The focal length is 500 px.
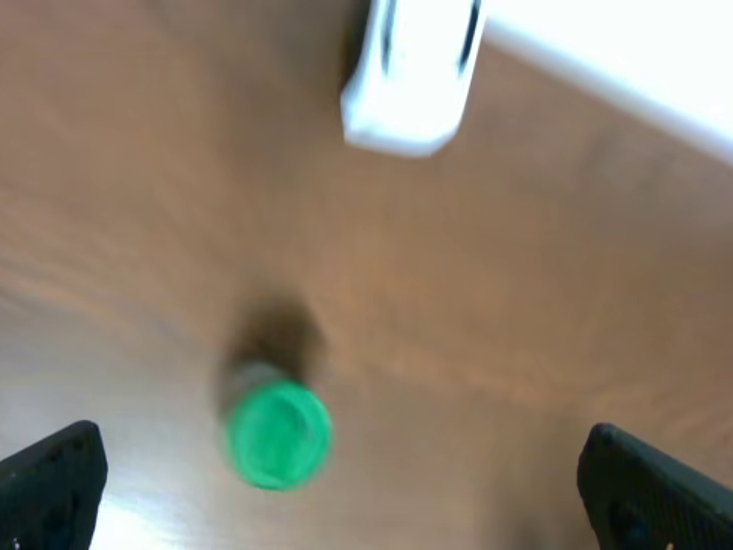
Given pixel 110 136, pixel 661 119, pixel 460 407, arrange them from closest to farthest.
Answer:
pixel 110 136, pixel 460 407, pixel 661 119

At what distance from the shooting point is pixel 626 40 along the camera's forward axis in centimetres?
46.9

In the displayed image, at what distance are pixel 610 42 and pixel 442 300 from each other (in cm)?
28.8

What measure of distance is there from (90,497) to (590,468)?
93mm

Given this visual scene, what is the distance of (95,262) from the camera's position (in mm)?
353

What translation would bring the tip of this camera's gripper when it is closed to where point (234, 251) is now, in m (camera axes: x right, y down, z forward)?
(-0.100, -0.053, 0.300)

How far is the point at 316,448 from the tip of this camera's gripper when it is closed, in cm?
26.2

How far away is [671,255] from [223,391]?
53.1 cm

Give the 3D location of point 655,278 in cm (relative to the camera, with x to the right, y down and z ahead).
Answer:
(33.3, 0.5, 58.9)

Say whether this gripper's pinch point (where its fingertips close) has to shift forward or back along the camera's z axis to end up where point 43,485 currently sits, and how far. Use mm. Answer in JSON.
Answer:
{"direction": "back", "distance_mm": 21}

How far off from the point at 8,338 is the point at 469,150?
421 mm

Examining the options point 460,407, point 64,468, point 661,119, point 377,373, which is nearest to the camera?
point 64,468

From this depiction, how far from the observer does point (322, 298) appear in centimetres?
42.3

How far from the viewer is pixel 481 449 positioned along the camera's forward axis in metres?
0.479

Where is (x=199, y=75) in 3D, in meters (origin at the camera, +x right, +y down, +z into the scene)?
(-0.135, -0.161, 0.391)

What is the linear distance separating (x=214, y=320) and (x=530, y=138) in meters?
0.368

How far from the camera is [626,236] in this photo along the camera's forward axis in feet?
1.886

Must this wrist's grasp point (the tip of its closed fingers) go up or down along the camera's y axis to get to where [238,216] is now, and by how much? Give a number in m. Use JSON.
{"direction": "up", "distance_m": 0.082}

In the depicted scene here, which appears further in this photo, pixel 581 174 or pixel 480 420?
pixel 581 174

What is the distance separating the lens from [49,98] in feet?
1.134

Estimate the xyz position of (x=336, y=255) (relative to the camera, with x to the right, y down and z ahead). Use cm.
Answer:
(-2.6, -1.6, 43.1)

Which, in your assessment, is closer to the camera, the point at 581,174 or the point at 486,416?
the point at 486,416

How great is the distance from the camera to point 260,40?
41.3 cm

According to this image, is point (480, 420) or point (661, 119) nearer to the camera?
point (480, 420)

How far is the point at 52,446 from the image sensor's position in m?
0.077

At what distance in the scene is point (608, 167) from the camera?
569 millimetres

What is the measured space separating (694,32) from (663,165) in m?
0.192
